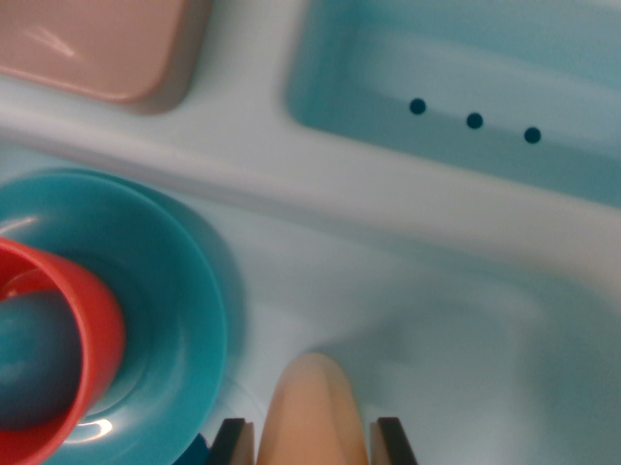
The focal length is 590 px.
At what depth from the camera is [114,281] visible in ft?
0.59

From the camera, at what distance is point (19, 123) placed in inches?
4.93

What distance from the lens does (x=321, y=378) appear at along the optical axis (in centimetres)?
14.2

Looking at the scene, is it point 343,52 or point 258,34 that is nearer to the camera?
point 258,34

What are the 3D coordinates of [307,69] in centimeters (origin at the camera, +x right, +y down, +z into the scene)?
(-0.2, -3.9, 13.5)

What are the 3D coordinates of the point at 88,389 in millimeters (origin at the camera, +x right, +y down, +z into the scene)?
(-53, 36, 141)

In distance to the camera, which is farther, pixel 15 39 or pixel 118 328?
pixel 118 328

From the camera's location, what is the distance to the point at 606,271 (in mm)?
122

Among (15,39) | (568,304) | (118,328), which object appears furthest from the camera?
(118,328)

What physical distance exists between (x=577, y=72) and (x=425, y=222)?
0.07 metres

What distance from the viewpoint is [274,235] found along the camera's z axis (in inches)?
7.29

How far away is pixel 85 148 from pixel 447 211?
0.08 meters

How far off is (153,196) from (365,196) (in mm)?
80

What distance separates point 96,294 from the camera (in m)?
0.16

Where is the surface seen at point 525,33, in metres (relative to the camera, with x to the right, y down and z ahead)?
(0.051, -0.049, 0.144)

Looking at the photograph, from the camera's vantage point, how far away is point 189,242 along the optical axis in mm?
177

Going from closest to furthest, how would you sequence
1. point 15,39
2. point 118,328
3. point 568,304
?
point 15,39
point 568,304
point 118,328

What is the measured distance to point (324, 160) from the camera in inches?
4.85

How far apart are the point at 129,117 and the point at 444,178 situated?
0.07m

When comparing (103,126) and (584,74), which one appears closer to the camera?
(103,126)

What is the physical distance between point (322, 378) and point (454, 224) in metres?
0.05

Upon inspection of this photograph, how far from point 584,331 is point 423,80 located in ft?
0.25

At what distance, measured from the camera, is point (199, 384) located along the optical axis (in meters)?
0.18
